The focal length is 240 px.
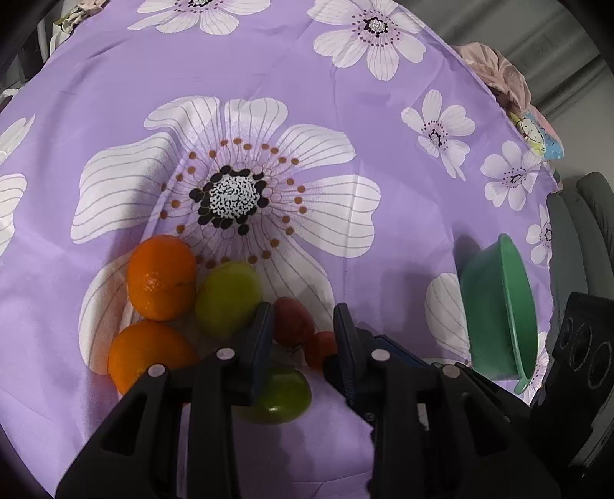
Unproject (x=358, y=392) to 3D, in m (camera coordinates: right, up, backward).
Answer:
(0.017, -0.046, -0.065)

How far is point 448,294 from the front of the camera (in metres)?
0.20

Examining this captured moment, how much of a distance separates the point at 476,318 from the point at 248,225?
245mm

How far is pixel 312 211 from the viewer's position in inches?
6.93

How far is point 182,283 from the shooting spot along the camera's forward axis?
97 mm

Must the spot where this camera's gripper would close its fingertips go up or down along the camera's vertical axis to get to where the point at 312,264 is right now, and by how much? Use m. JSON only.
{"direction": "up", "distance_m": 0.025}

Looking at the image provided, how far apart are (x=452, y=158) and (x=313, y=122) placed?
467 millimetres

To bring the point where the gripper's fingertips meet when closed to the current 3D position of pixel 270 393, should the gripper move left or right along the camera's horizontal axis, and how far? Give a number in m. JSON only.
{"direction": "left", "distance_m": 0.018}

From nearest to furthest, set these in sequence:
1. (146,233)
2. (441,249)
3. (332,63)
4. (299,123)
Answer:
1. (146,233)
2. (299,123)
3. (441,249)
4. (332,63)

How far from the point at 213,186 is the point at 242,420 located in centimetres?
14.8

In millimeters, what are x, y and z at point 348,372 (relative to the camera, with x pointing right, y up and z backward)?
(15, -44, -76)

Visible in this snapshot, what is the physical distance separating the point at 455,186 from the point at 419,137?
122mm

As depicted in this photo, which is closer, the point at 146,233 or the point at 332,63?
the point at 146,233

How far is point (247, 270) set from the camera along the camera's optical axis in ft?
0.40

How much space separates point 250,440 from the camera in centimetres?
10.1

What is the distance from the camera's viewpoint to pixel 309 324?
0.13 meters

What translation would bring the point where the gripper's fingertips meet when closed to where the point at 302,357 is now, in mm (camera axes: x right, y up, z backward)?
(-3, -30, -3)

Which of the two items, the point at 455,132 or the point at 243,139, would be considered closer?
the point at 243,139

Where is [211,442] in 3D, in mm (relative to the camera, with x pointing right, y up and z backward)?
(-24, -48, -40)

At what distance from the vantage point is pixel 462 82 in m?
0.36

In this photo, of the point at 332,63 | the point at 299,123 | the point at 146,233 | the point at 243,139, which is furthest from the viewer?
the point at 332,63

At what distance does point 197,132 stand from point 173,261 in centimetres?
10.2

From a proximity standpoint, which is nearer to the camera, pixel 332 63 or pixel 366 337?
pixel 366 337

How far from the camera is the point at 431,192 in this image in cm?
27.2

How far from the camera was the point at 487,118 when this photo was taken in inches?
15.48

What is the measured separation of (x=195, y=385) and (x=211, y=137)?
15.4cm

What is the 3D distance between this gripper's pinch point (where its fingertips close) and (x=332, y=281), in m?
0.05
